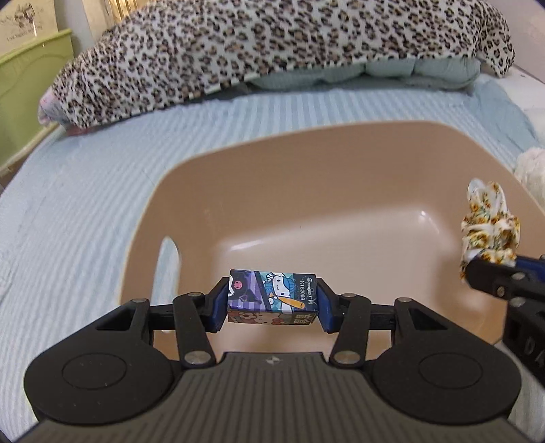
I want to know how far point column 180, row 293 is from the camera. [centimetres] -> 19.3 cm
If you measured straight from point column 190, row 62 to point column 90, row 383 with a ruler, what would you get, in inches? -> 24.6 in
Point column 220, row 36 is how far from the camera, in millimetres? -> 446 mm
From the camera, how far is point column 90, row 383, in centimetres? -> 4.0 cm
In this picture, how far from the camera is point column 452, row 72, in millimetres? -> 460 mm
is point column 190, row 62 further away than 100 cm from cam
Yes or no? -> no
